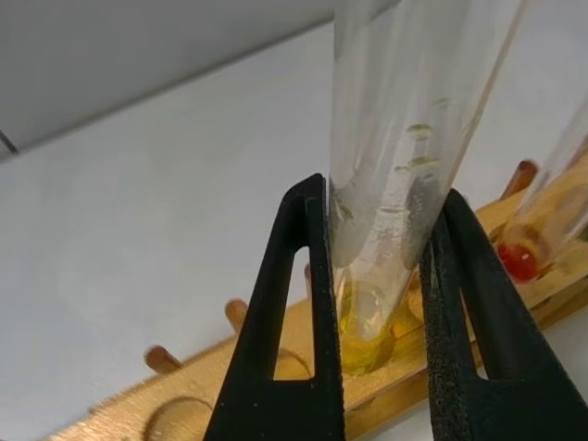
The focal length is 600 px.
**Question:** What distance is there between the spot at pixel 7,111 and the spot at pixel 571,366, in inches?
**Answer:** As the crow flies, the spot at pixel 7,111 to the spot at pixel 571,366 is 11.7in.

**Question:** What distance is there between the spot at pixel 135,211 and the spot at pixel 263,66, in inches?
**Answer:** As the crow flies, the spot at pixel 135,211 to the spot at pixel 263,66 is 4.4in.

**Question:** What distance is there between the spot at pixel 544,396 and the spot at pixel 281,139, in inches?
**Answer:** As the crow flies, the spot at pixel 544,396 to the spot at pixel 281,139 is 10.1in.

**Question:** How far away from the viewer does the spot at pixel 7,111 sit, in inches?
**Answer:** The distance from the camera to the spot at pixel 7,111 is 12.2in.

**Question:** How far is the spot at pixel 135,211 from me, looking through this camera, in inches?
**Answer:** The spot at pixel 135,211 appears at a camera distance of 12.2in.

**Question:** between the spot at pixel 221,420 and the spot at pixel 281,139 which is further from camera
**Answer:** When the spot at pixel 221,420 and the spot at pixel 281,139 are compared by camera distance, the farther is the spot at pixel 281,139.

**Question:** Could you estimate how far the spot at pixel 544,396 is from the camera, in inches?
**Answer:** The distance from the camera to the spot at pixel 544,396 is 3.0in.

